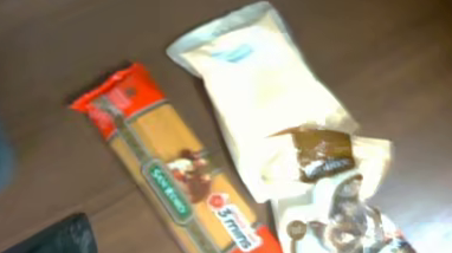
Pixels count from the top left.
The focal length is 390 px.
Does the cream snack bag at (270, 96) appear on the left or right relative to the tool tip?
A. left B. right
A.

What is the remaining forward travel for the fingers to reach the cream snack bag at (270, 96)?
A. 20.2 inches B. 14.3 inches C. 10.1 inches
B.

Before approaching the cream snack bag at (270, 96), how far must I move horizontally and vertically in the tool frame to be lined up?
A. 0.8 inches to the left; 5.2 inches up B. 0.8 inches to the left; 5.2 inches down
B.

